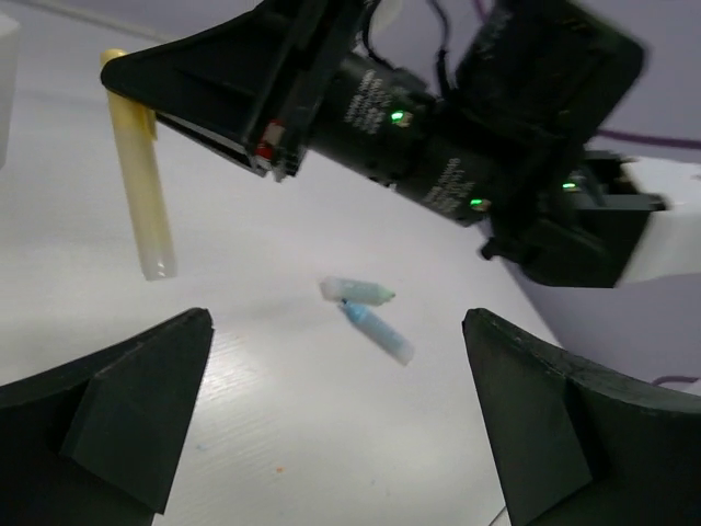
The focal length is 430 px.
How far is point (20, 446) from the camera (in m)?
0.066
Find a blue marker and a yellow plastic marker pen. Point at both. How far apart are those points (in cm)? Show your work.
Blue marker: pixel (362, 317), depth: about 47.7 cm
Yellow plastic marker pen: pixel (133, 119), depth: about 20.9 cm
Offset in the image plane: about 17.3 cm
Depth offset = 47.7 - 20.9 = 26.8 cm
Straight-line distance = sqrt(offset in the image plane^2 + depth offset^2) = sqrt(17.3^2 + 26.8^2) = 31.9 cm
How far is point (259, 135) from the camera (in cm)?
19.9
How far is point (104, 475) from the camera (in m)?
0.088
